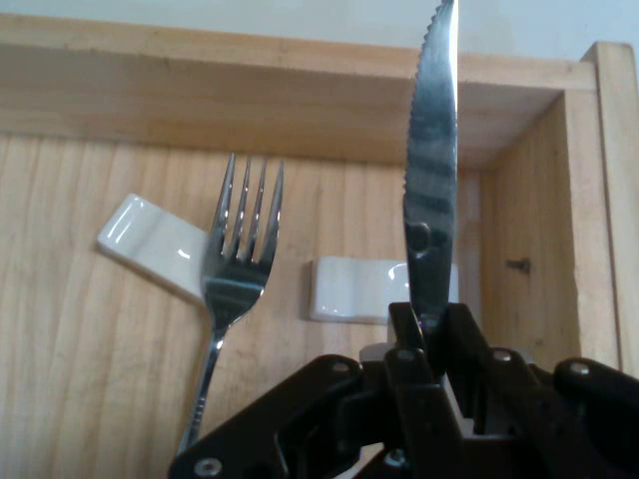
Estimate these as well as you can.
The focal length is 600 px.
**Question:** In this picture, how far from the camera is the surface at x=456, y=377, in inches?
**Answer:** About 6.2 inches.

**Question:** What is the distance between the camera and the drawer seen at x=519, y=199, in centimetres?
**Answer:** About 30.0 centimetres.

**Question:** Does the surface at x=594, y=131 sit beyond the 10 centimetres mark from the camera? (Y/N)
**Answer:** Y.

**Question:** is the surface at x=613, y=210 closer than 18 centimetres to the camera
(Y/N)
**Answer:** N.

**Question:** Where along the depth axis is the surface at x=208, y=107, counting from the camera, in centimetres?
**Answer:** About 29.8 centimetres.

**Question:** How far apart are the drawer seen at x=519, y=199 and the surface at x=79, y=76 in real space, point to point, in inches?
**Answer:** About 8.6 inches.

